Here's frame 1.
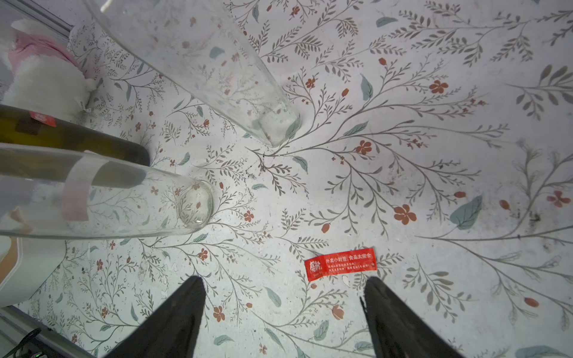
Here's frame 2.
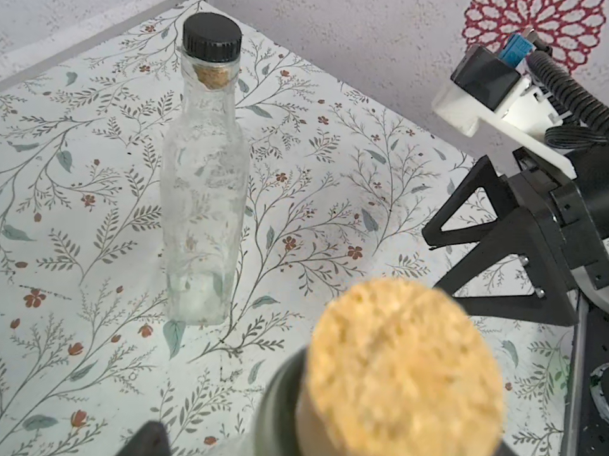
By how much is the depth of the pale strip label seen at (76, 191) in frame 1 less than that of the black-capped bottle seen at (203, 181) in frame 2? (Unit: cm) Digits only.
9
